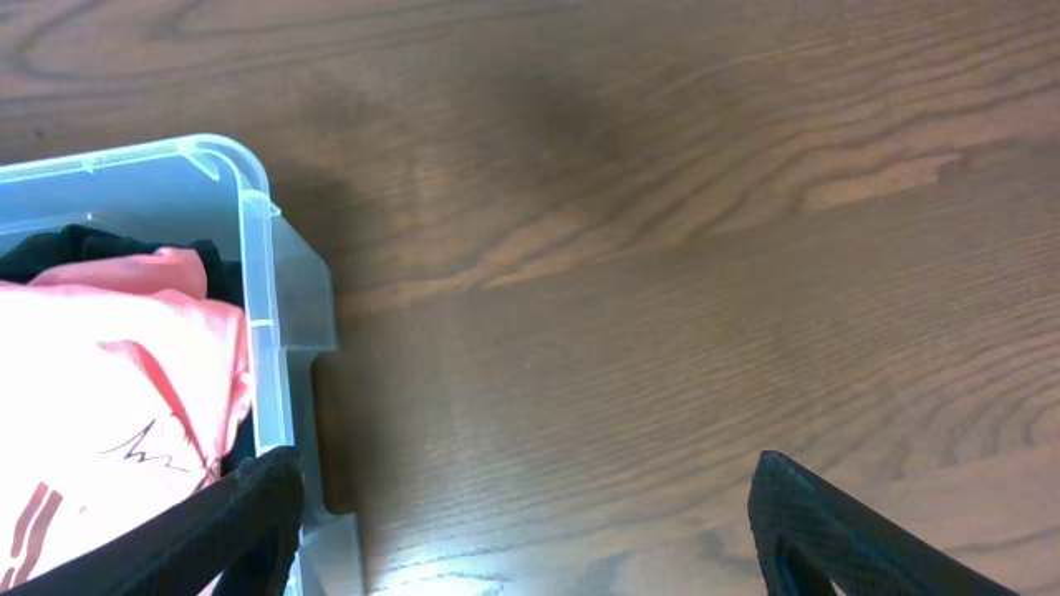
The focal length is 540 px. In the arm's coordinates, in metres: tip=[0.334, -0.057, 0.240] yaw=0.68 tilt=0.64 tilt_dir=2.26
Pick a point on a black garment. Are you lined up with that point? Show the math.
Black garment: at (75, 245)
Going straight down, the gripper lands at: (530, 434)
Error right in the picture: about -0.221 m
Error up in the picture: about 0.091 m
Picture right, in the arm's axes = (cos(yaw), sin(yaw)) = (cos(0.68), sin(0.68)) = (0.778, 0.629)
Picture up, in the arm's axes = (-sin(yaw), cos(yaw)) = (-0.629, 0.778)
Move = error right * picture right + error up * picture up = -0.221 * (0.778, 0.629) + 0.091 * (-0.629, 0.778) = (-0.229, -0.068) m
Goal = tip + move = (0.334, -0.057) + (-0.229, -0.068) = (0.105, -0.125) m
Length of the move = sqrt((-0.229)^2 + (-0.068)^2) = 0.239 m
Lined up (within 0.02 m)? 0.239 >= 0.02, so no
